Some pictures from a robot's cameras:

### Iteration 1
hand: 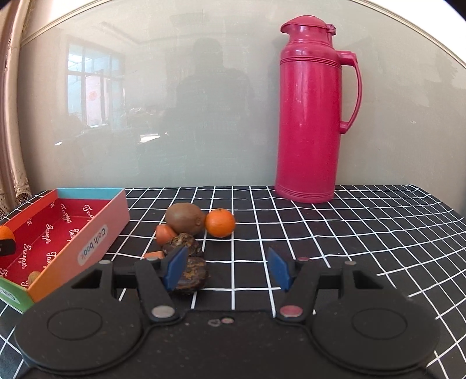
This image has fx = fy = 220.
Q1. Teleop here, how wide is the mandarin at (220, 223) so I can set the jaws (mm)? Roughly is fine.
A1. approximately 42 mm


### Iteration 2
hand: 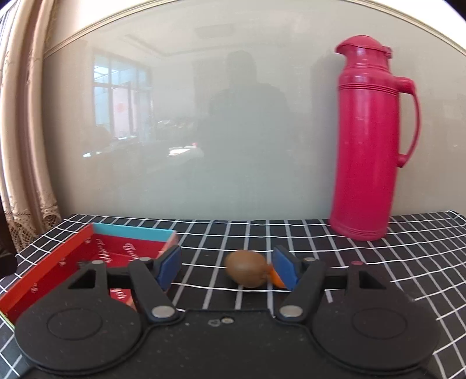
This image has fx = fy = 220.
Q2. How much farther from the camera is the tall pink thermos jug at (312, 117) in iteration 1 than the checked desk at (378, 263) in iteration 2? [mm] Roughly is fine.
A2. 81 mm

